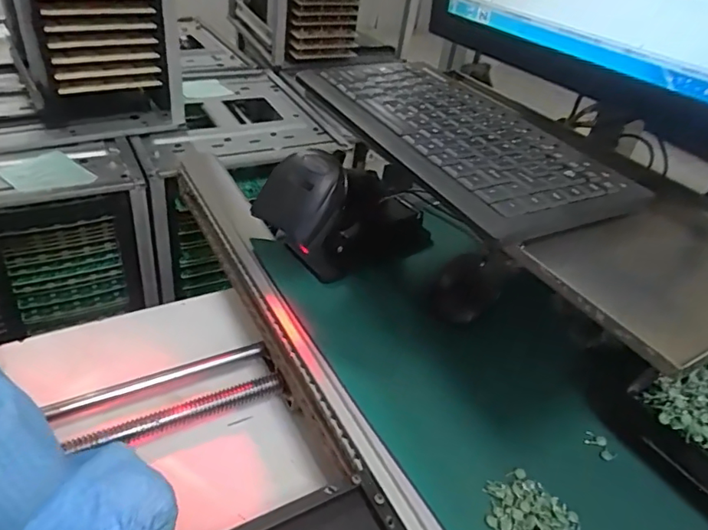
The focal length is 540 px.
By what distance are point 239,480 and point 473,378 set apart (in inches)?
9.28

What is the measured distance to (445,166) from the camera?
15.49 inches

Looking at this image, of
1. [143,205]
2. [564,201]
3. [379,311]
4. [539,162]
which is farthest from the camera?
[143,205]

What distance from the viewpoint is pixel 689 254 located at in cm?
40.5

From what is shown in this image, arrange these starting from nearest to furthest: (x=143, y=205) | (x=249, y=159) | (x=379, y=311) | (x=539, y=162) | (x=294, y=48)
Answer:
(x=539, y=162), (x=379, y=311), (x=143, y=205), (x=249, y=159), (x=294, y=48)

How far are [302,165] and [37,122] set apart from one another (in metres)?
0.56

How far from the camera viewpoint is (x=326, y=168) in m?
0.47

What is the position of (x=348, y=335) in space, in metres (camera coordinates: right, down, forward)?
(-0.005, 0.064, 0.495)

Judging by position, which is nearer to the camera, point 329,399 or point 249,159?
point 329,399

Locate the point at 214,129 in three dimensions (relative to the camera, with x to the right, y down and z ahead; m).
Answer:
(-0.225, -0.219, 0.874)

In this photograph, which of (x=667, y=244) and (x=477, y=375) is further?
(x=477, y=375)

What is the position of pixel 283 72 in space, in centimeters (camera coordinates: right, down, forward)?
(-14.7, -40.0, 111.9)

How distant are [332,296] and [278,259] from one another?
0.08m

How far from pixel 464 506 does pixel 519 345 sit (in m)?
0.18

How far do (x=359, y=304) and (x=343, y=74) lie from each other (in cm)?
22.6

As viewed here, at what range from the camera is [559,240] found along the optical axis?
0.37 meters

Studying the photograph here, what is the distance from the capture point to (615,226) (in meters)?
0.38

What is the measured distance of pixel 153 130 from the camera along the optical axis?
0.84 metres

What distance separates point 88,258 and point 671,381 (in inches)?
31.25

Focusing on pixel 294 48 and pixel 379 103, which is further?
pixel 294 48

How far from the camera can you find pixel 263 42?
118.3 centimetres

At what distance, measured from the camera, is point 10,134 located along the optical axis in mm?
759

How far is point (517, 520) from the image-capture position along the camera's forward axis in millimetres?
368
